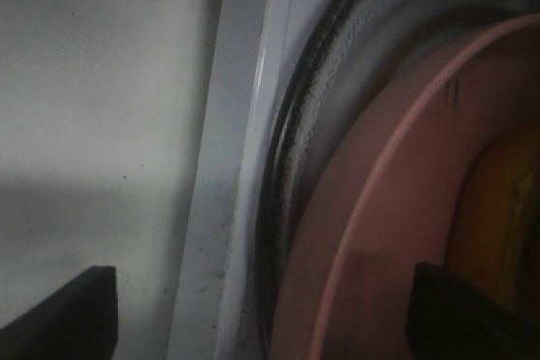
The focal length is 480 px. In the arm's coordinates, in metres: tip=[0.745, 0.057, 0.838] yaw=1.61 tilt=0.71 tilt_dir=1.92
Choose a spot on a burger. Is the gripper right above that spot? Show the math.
Burger: pixel (518, 203)
Where the gripper would land: (148, 242)
Error right in the picture ≈ 0.102 m
Error up in the picture ≈ 0.014 m
Picture right, in the arm's axes = (cos(yaw), sin(yaw)) = (cos(1.61), sin(1.61)) = (-0.039, 0.999)
Picture up, in the arm's axes = (-sin(yaw), cos(yaw)) = (-0.999, -0.039)
Move = error right * picture right + error up * picture up = 0.102 * (-0.039, 0.999) + 0.014 * (-0.999, -0.039) = (-0.018, 0.101) m
Target = tip + move = (0.745, 0.057) + (-0.018, 0.101) = (0.727, 0.158) m
Distance to move = sqrt((-0.018)^2 + 0.101^2) = 0.103 m
Lined up (within 0.02 m)? 0.103 >= 0.02, so no
